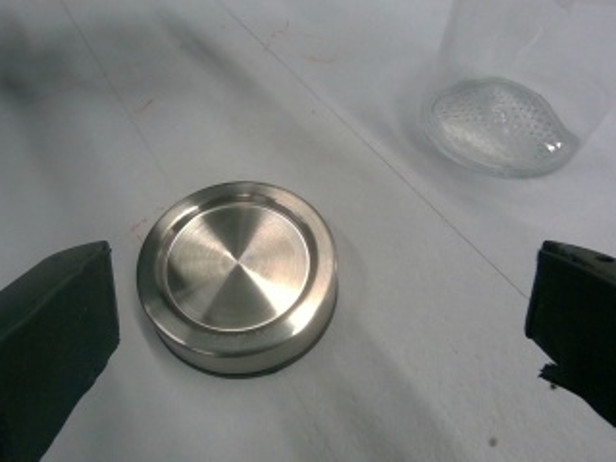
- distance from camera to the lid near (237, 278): 14.5cm.
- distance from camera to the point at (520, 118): 20.3cm.
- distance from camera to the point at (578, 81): 18.1cm.
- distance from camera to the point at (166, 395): 14.0cm.
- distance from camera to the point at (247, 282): 14.4cm.
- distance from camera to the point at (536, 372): 14.7cm.
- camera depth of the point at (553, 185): 19.4cm.
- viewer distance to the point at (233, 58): 24.6cm.
